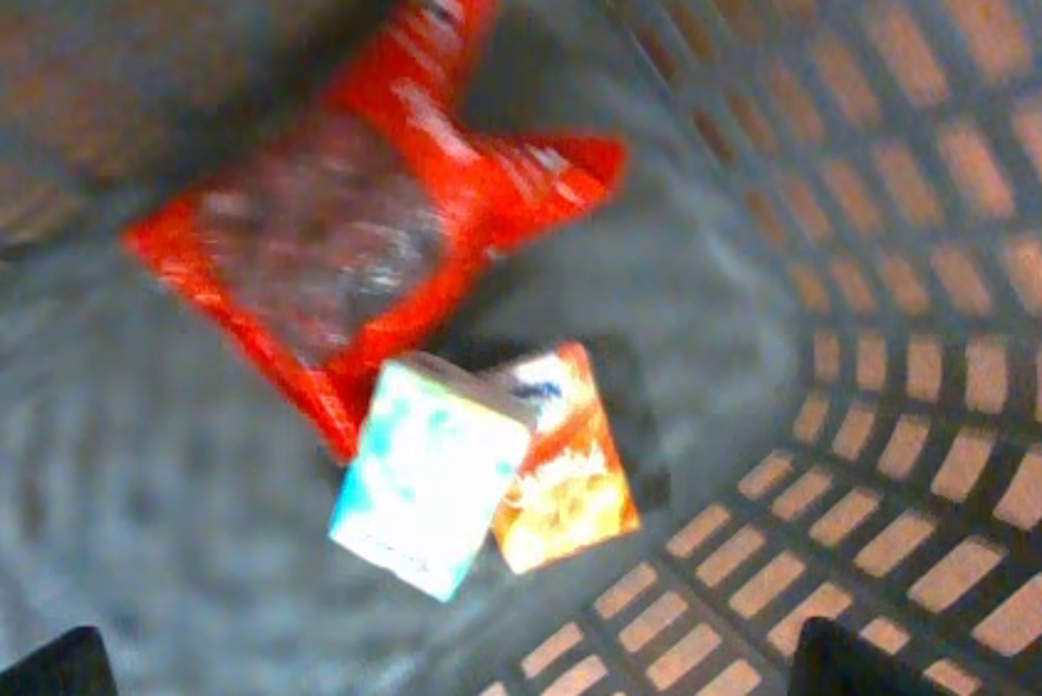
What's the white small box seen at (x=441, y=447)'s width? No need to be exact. 0.05 meters
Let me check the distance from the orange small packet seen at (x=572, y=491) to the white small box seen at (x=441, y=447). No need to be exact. 0.06 meters
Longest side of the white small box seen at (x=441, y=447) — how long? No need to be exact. 0.08 meters
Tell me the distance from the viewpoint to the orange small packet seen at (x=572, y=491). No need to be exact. 0.29 meters
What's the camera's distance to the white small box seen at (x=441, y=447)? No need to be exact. 0.26 meters
